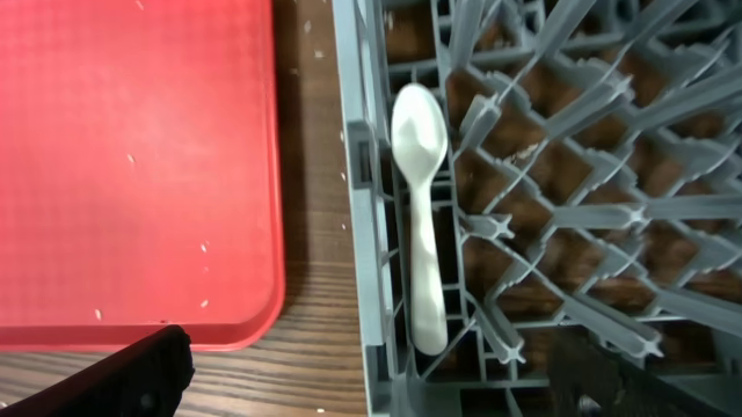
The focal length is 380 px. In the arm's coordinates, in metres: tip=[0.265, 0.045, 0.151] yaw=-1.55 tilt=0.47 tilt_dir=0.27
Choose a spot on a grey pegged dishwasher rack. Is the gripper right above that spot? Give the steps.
Grey pegged dishwasher rack: at (699, 67)
Where the gripper would land: (387, 293)
Offset right in the picture: about 0.163 m
Offset up in the picture: about 0.116 m
Picture right, in the arm's axes = (cos(yaw), sin(yaw)) = (cos(-1.55), sin(-1.55)) = (0.021, -1.000)
Picture up, in the arm's axes = (-sin(yaw), cos(yaw)) = (1.000, 0.021)
Move = offset right * picture right + offset up * picture up = 0.163 * (0.021, -1.000) + 0.116 * (1.000, 0.021) = (0.119, -0.161) m
New position = tip + move = (0.265, 0.045) + (0.119, -0.161) = (0.384, -0.116) m
Length of the move = sqrt(0.119^2 + (-0.161)^2) = 0.200 m
Lined up (within 0.02 m)? 0.200 >= 0.02, so no
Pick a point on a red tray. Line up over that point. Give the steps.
Red tray: at (143, 235)
Where the gripper would land: (387, 293)
Offset right in the picture: about -0.194 m
Offset up in the picture: about 0.017 m
Picture right, in the arm's axes = (cos(yaw), sin(yaw)) = (cos(-1.55), sin(-1.55)) = (0.021, -1.000)
Picture up, in the arm's axes = (-sin(yaw), cos(yaw)) = (1.000, 0.021)
Move = offset right * picture right + offset up * picture up = -0.194 * (0.021, -1.000) + 0.017 * (1.000, 0.021) = (0.013, 0.194) m
New position = tip + move = (0.265, 0.045) + (0.013, 0.194) = (0.278, 0.239) m
Length of the move = sqrt(0.013^2 + 0.194^2) = 0.194 m
Already lined up (within 0.02 m)? 0.194 >= 0.02, so no
